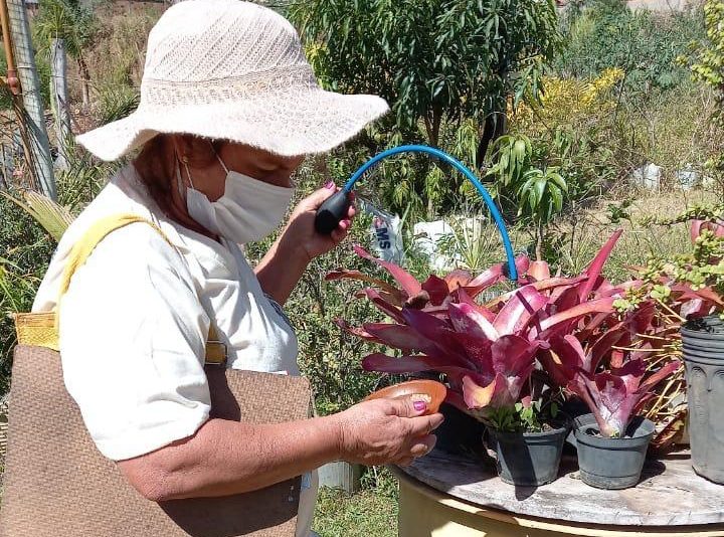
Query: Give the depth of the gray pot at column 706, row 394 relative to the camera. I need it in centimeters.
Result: Approximately 144.6 centimeters.
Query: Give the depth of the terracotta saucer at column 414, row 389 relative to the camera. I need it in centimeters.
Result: Approximately 150.9 centimeters.
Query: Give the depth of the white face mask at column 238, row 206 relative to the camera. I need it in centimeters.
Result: Approximately 144.1 centimeters.
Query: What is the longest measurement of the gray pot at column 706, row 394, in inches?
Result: Approximately 7.8 inches.
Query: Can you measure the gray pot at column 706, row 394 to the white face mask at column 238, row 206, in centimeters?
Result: Approximately 62.7 centimeters.
